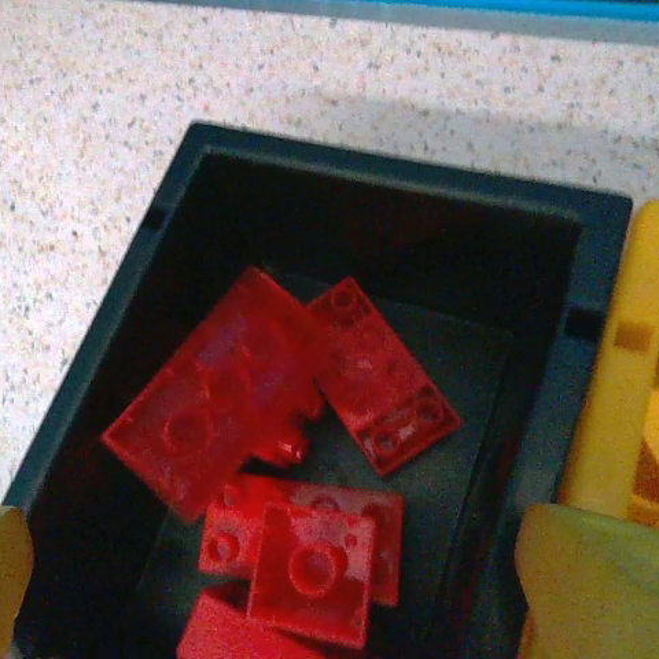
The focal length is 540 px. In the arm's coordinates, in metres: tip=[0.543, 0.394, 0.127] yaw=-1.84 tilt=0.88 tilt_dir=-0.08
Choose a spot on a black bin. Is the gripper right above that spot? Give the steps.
Black bin: pixel (400, 194)
Going straight down, the gripper lands at: (321, 542)
Error right in the picture ≈ 0.029 m
Error up in the picture ≈ 0.085 m
Picture right, in the arm's axes = (cos(yaw), sin(yaw)) = (cos(-1.84), sin(-1.84)) = (-0.266, -0.964)
Picture up, in the arm's axes = (-sin(yaw), cos(yaw)) = (0.964, -0.266)
Move = error right × picture right + error up × picture up = 0.029 × (-0.266, -0.964) + 0.085 × (0.964, -0.266) = (0.074, -0.051) m
New position = tip + move = (0.543, 0.394) + (0.074, -0.051) = (0.617, 0.343) m
Distance to move = √(0.074² + (-0.051)²) = 0.090 m
Lined up (within 0.02 m)? 0.090 ≥ 0.02, so no
